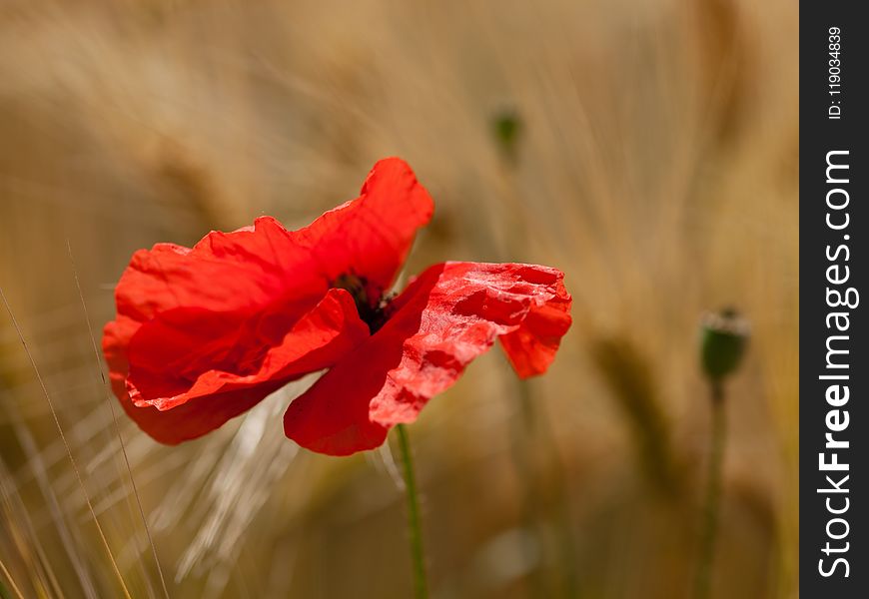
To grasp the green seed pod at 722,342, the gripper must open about 0.009 meters.
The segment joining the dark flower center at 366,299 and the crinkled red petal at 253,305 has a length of 0.024 meters.
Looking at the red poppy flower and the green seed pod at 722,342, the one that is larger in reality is the red poppy flower.
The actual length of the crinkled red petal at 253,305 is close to 0.058 meters.
